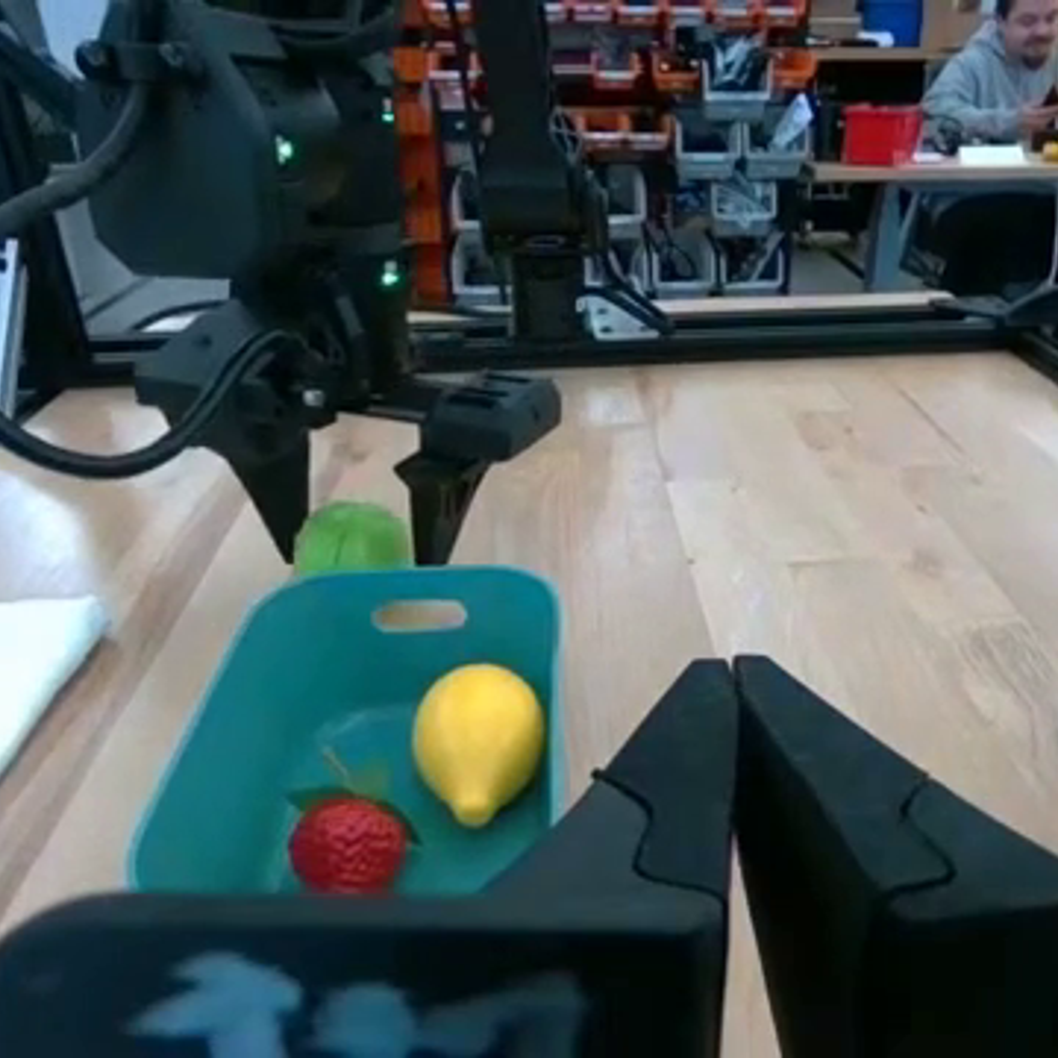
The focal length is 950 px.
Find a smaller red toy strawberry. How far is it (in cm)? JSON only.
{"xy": [354, 841], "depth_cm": 27.5}
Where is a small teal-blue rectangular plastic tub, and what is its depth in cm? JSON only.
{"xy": [248, 768], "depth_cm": 30.1}
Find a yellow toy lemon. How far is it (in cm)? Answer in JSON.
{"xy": [474, 733], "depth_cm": 30.0}
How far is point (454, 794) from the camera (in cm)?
30.0
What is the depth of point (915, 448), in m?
0.605
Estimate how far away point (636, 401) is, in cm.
67.9
